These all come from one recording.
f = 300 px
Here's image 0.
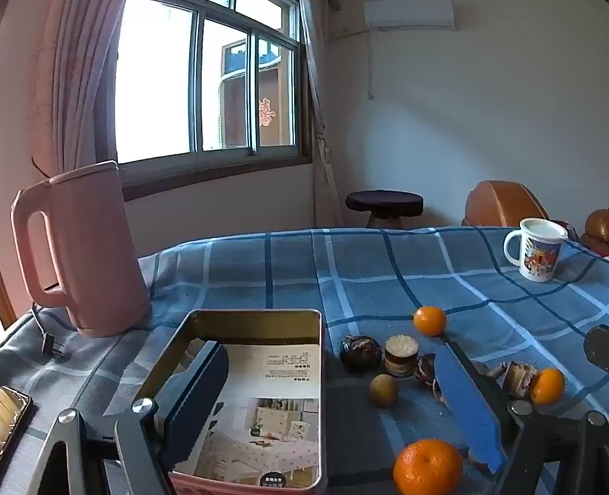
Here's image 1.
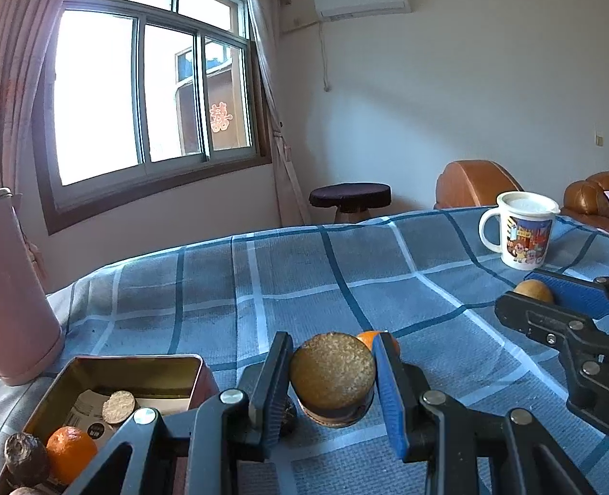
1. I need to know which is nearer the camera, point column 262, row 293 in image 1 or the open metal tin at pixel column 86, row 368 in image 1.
the open metal tin at pixel column 86, row 368 in image 1
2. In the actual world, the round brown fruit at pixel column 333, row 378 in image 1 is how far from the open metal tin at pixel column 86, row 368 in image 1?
about 24.1cm
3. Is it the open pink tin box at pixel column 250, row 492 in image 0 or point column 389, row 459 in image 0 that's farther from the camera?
point column 389, row 459 in image 0
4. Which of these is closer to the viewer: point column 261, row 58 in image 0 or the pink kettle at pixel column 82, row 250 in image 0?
the pink kettle at pixel column 82, row 250 in image 0
